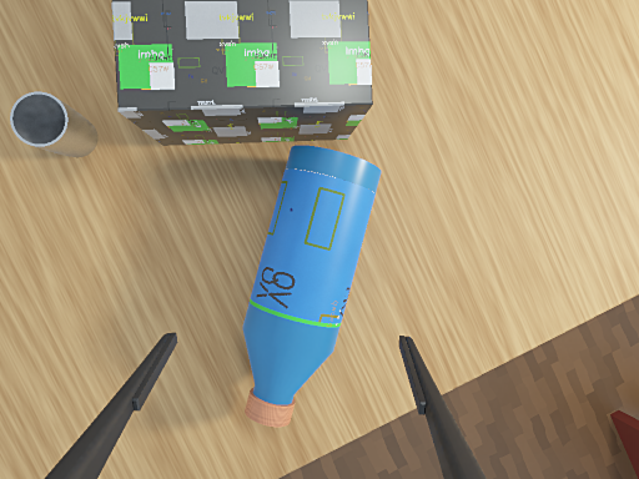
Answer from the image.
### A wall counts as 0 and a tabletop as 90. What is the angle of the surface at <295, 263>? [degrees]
71

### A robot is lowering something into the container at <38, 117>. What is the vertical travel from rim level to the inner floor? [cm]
5

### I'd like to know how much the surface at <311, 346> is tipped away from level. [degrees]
24

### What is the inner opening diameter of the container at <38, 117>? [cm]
3

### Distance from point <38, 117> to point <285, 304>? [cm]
19

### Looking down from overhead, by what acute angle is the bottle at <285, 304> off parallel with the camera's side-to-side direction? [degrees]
75

